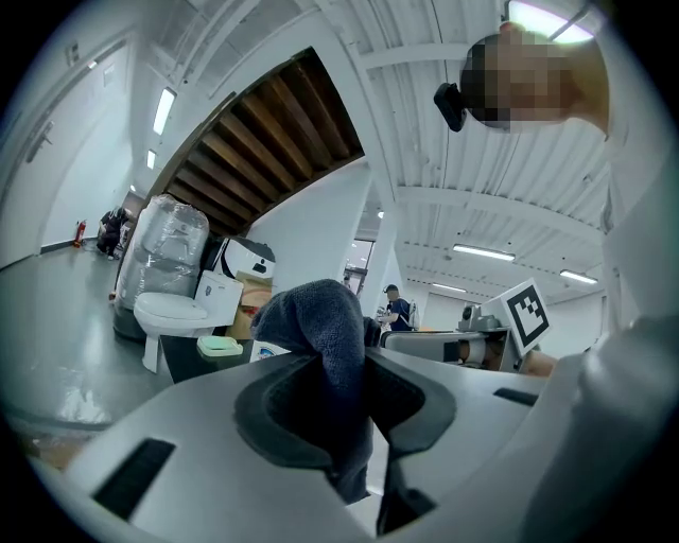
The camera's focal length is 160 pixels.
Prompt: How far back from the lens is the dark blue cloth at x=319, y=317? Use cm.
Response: Roughly 9.3 cm from the viewpoint.

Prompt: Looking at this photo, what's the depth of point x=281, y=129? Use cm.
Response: Depth: 125.4 cm.

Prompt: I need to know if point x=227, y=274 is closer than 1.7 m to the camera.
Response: yes

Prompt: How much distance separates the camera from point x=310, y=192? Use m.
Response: Somewhere near 1.947 m.

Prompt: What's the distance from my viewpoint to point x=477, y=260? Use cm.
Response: Point x=477, y=260 sits about 300.5 cm away.

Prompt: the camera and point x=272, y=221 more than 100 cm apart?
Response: yes

